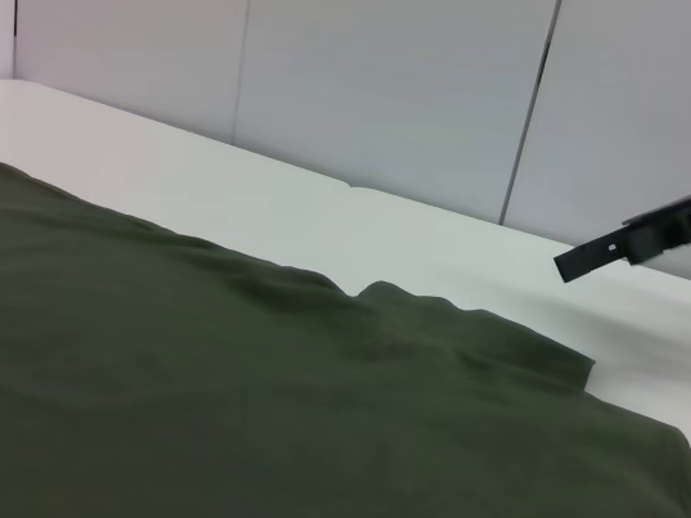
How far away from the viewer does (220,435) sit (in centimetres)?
39.5

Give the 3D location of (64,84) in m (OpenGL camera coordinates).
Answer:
(-0.405, 0.252, -1.145)

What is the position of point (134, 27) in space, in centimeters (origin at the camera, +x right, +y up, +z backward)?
(-28.5, 31.2, -107.2)

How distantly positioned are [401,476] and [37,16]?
0.986 metres

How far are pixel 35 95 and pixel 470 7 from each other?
23.85 inches

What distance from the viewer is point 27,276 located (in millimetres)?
538

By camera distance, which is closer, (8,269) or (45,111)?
(8,269)

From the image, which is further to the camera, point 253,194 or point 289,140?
point 289,140

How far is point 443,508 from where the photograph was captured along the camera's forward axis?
37.0cm

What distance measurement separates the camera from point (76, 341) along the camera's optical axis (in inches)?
18.24

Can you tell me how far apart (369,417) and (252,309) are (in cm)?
14.8

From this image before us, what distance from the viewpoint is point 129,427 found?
38.9 cm

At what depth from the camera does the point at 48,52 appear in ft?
3.743

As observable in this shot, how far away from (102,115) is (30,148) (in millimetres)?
229

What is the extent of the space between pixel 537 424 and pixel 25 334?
30.4cm

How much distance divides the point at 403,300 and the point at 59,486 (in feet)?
1.070

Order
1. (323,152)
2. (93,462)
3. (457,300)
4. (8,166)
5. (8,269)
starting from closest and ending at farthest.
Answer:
(93,462), (8,269), (457,300), (8,166), (323,152)

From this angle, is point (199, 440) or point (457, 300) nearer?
point (199, 440)

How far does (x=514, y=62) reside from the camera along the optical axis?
863mm

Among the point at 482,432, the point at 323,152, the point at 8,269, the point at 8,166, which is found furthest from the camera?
the point at 323,152

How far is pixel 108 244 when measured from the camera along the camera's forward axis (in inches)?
24.38

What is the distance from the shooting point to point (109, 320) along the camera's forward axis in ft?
1.623

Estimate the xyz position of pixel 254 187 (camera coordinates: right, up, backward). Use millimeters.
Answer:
(-100, 80, -869)
